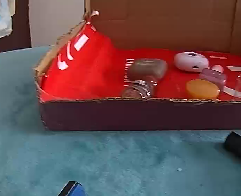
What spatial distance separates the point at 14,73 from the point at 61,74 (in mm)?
170

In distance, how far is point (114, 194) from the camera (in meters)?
0.139

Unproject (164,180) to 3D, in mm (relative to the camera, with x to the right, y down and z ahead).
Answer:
(31, 60, 146)

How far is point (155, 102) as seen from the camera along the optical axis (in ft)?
0.550

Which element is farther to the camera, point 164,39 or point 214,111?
point 164,39

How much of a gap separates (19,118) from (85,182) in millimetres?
126

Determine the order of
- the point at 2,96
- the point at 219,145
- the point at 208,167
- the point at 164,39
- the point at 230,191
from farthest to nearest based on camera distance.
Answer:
the point at 164,39 > the point at 2,96 > the point at 219,145 > the point at 208,167 > the point at 230,191

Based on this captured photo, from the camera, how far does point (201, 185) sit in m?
0.138

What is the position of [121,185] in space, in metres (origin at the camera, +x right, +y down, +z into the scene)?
(-0.001, 0.062, 0.145)

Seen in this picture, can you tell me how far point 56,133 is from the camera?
20.1 centimetres

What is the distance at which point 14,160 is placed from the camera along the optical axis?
169mm

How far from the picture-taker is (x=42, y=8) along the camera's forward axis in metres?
1.258

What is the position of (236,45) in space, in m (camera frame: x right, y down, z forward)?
(0.233, -0.116, 0.392)

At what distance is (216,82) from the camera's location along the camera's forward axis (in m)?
0.243

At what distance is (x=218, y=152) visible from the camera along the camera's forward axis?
167 millimetres

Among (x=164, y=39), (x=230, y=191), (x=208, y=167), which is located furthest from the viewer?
(x=164, y=39)

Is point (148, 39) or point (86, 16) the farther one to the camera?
point (148, 39)

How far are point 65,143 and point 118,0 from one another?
0.292m

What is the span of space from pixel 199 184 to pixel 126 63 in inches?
9.61

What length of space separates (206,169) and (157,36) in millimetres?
307

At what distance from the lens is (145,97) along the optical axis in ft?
0.689

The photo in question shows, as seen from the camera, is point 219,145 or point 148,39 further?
point 148,39

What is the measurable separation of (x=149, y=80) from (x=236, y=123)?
104mm
